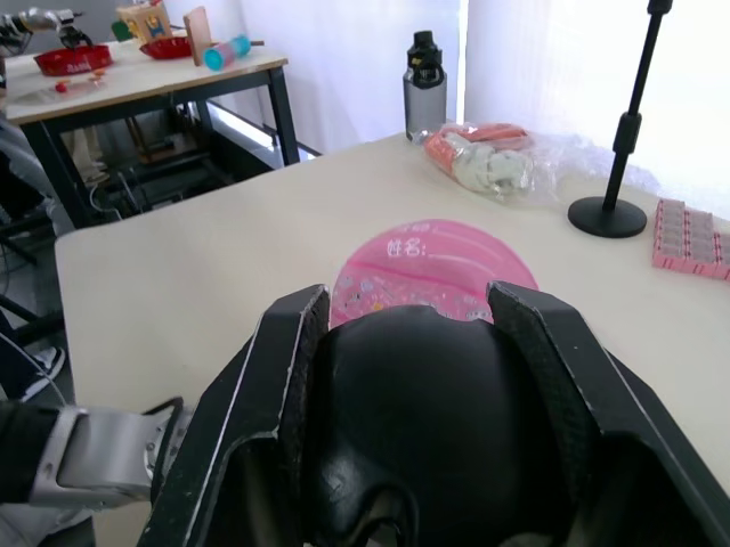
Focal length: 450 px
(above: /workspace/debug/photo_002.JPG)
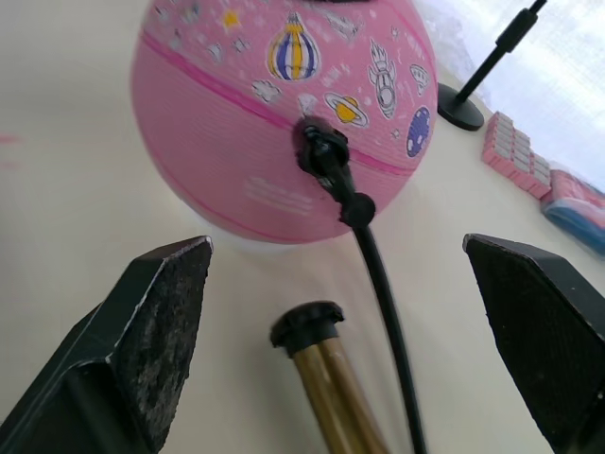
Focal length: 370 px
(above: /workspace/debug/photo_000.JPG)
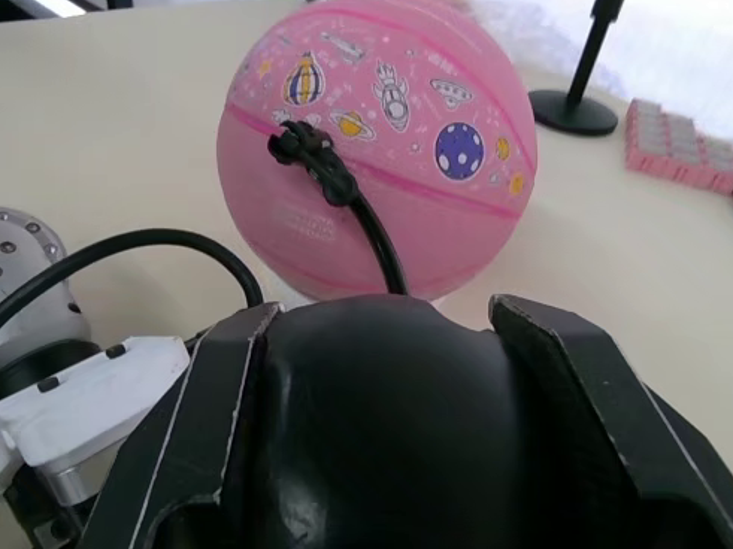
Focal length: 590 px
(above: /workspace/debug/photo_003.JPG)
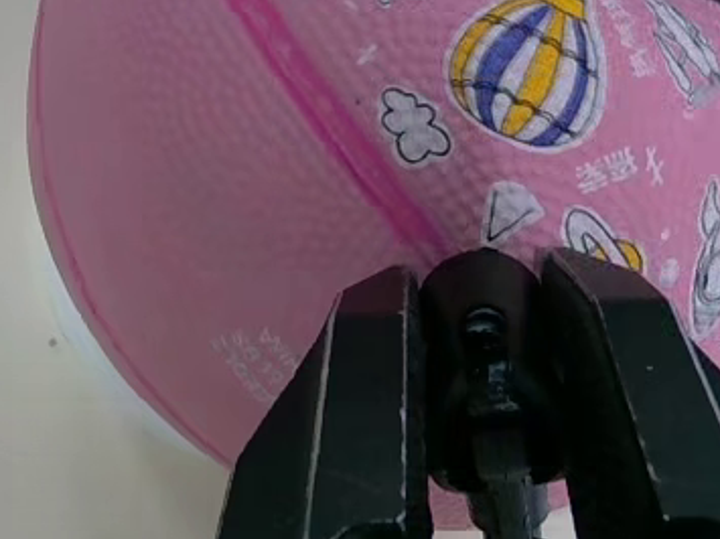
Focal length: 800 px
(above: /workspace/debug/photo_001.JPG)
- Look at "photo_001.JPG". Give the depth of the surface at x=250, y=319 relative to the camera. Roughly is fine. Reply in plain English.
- The surface at x=250, y=319 appears at a camera distance of 115 mm.
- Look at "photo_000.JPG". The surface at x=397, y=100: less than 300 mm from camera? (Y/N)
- Y
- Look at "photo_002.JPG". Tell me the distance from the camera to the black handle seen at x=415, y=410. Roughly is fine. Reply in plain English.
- The z-distance from the camera to the black handle seen at x=415, y=410 is 65 mm.
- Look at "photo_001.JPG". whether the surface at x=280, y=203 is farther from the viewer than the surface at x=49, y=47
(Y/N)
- N
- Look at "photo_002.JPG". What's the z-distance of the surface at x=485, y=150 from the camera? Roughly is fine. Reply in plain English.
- The estimated depth of the surface at x=485, y=150 from the camera is 701 mm.
